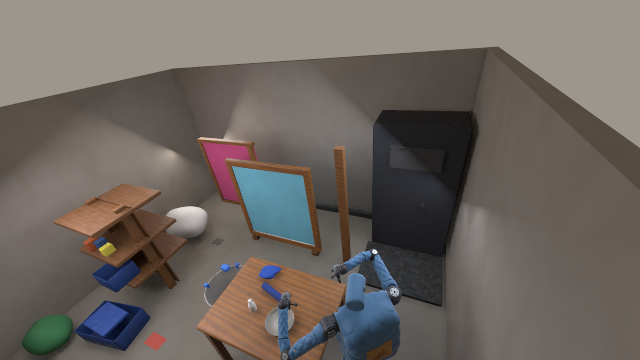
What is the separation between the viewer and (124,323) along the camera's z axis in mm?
2998

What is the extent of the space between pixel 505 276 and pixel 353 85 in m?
2.58

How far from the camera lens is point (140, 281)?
2.87 meters

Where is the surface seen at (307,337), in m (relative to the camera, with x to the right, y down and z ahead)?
(-0.080, 1.013, 1.577)

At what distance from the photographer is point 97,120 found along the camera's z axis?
3270mm

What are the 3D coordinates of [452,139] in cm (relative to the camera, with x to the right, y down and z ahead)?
(131.2, -40.1, 242.8)

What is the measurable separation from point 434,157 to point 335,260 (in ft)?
6.27

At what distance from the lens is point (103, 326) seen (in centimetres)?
272.7

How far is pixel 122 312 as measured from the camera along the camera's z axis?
2.85 m

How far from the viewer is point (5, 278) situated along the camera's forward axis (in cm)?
269.8

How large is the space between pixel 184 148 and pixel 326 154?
2.68m

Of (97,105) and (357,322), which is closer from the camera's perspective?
(357,322)

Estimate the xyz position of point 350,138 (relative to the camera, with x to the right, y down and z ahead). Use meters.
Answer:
(0.439, -0.597, 3.528)

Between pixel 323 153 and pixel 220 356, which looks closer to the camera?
pixel 220 356

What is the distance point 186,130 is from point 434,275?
4.63 metres

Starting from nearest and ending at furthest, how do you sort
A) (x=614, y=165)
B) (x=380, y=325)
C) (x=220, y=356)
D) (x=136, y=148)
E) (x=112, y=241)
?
(x=614, y=165), (x=380, y=325), (x=220, y=356), (x=112, y=241), (x=136, y=148)

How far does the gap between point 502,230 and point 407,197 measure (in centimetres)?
165.0

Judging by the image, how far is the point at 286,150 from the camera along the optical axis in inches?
161.75

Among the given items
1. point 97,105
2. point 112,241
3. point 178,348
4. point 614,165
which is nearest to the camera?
point 614,165

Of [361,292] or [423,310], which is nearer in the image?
[361,292]

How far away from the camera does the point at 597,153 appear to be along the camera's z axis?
0.68 m

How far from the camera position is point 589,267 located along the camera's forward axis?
0.66 metres

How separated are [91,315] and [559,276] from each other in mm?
4291
